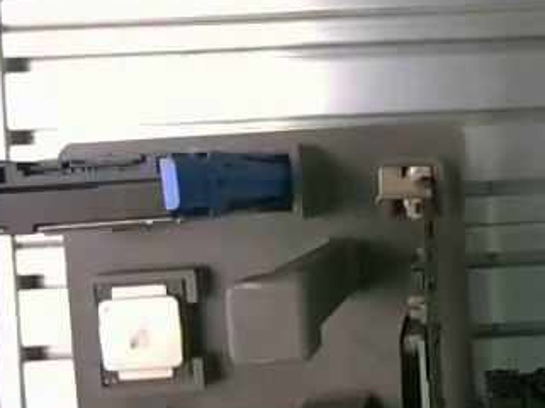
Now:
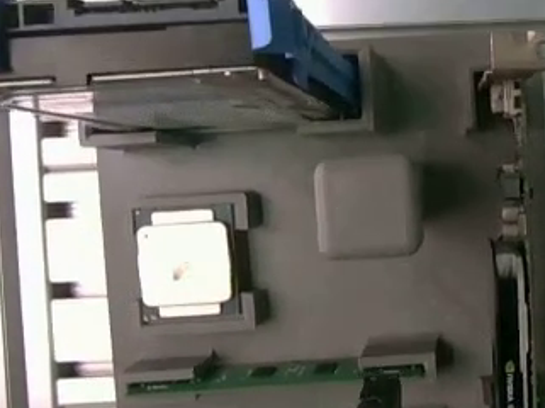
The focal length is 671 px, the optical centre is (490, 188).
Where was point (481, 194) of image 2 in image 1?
[407, 268]
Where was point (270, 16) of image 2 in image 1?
[178, 183]
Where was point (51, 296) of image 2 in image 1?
[24, 359]
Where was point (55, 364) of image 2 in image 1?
out of view
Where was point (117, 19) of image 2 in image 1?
[58, 179]
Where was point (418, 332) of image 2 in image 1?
[352, 388]
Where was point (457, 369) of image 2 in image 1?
out of view
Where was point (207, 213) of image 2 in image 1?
[161, 288]
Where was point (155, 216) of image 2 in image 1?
[114, 291]
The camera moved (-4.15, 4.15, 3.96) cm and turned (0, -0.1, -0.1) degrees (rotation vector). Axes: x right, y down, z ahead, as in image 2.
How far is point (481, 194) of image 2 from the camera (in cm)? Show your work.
In image 1: (407, 268)
Lens distortion: small
With the camera's turn undone = (407, 268) rotated by (0, 0.1, 0.1) degrees = (408, 268)
Disparity in y = 268 - 194 = 74 px
Pixels from centre = 268 - 188 = 80 px
Depth = (focal length · move down - pixels from centre · move ahead) / disparity = (671 · 4.15 - 80 · 3.96) / 74 = (2784.65 - 316.8) / 74 = 2467.85 / 74 = 33.3 cm
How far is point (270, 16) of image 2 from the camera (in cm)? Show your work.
In image 1: (178, 183)
Lens distortion: small
With the camera's turn undone = (178, 183) rotated by (0, 0.1, 0.1) degrees = (179, 182)
Disparity in y = 182 - 16 = 166 px
Pixels from centre = 182 - 188 = -6 px
Depth = (focal length · move down - pixels from centre · move ahead) / disparity = (671 · 4.15 - (-6) · 3.96) / 166 = (2784.65 - (-23.76)) / 166 = 2808.41 / 166 = 16.9 cm
